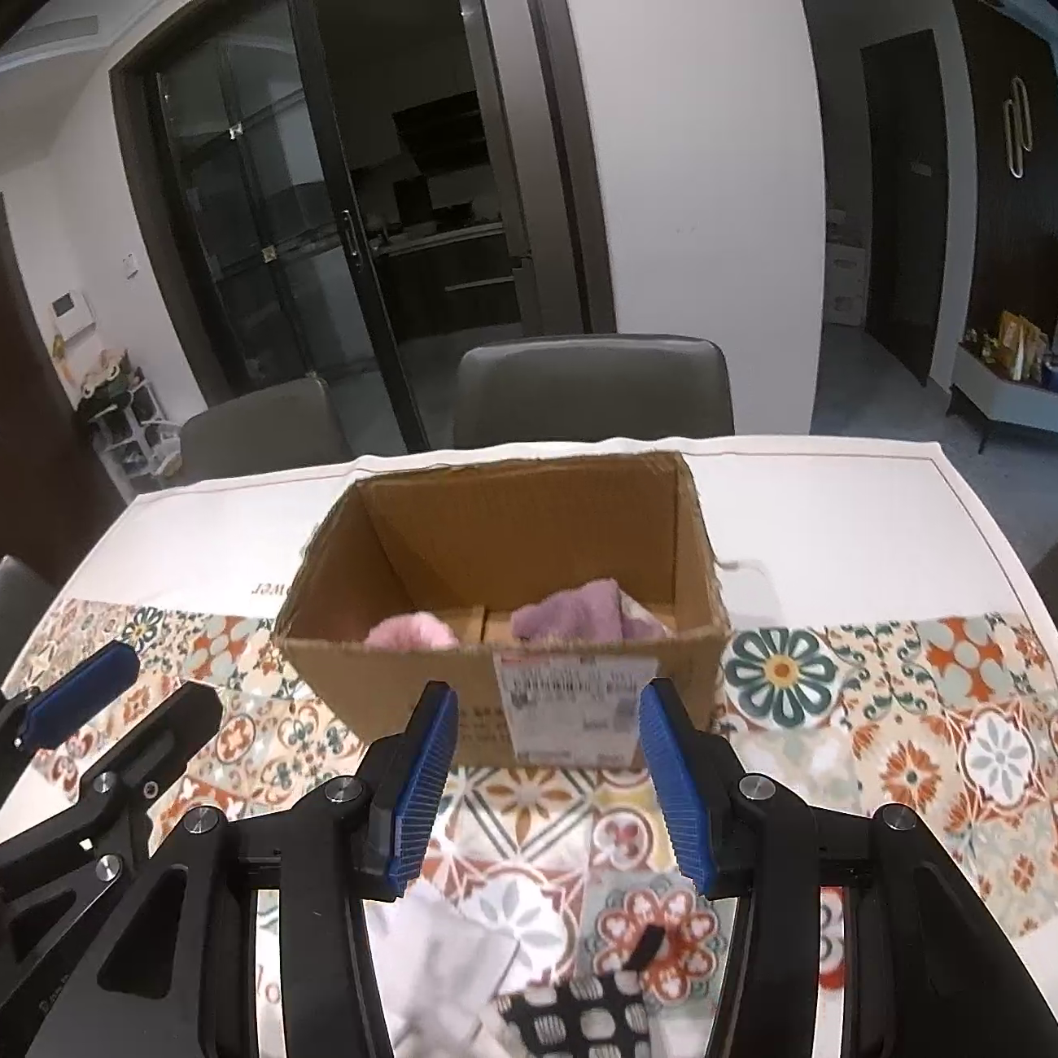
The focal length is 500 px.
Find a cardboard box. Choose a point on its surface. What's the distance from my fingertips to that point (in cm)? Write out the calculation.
Where the fingertips would meet: pixel (551, 699), depth ≈ 12.9 cm
Cardboard box: pixel (469, 545), depth ≈ 36.9 cm
Forward = object depth - fingertip depth = 36.9 - 12.9 = 24.0 cm
Right of the fingertips ≈ -5.9 cm
Down from the fingertips ≈ -4.8 cm
Distance = √(forward² + right² + down²) = √(24.0² + (-5.9)² + (-4.8)²) = 25.2 cm
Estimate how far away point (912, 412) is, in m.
1.880
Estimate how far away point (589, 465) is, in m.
0.314
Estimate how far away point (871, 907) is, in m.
0.053
